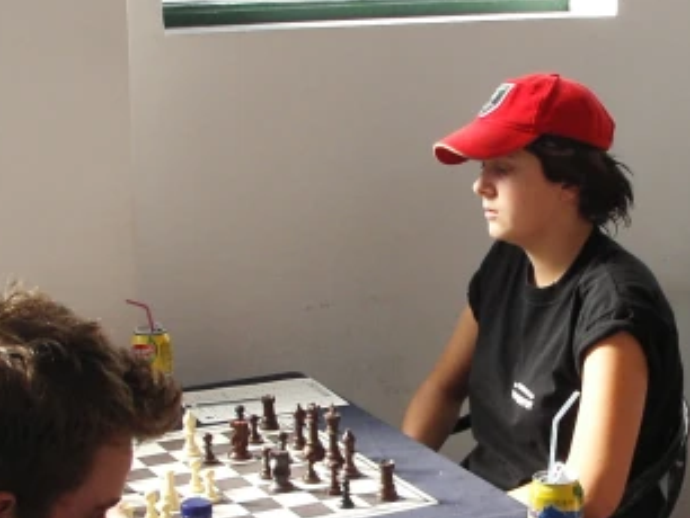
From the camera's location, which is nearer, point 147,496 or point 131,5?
point 147,496

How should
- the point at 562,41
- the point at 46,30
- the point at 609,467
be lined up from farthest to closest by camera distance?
the point at 562,41 → the point at 46,30 → the point at 609,467

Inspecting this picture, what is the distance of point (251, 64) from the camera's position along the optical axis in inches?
143

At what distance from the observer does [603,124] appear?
3043mm

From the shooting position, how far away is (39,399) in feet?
4.70

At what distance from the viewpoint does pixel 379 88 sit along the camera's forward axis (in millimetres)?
3769

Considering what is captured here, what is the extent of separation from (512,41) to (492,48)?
0.05m

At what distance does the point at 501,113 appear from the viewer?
301cm

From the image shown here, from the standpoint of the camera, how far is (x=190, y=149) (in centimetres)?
360

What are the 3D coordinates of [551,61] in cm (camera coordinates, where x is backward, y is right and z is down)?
(-393, 47, -45)

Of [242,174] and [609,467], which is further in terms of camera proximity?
[242,174]

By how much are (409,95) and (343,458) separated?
116cm

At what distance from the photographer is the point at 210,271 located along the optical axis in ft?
12.0

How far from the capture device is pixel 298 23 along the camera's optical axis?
376 centimetres

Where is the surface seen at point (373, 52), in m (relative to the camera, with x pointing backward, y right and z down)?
(-3.75, 0.06, -0.45)

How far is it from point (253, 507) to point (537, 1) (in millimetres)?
1767

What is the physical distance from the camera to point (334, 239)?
3.78m

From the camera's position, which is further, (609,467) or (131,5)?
(131,5)

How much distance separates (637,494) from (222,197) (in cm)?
122

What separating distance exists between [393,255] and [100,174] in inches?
30.6

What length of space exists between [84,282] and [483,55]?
1.07 metres

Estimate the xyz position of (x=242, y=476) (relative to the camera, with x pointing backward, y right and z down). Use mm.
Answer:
(-2883, -173, 367)

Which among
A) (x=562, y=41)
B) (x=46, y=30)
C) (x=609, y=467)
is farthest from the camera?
(x=562, y=41)
